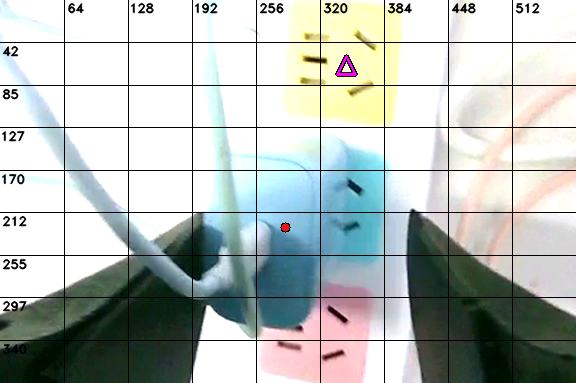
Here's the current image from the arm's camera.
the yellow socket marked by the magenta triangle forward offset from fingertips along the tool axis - 2.0 inches.
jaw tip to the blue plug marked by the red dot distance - 0.7 inches.
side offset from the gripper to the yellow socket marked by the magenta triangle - Right 0.4 inches.
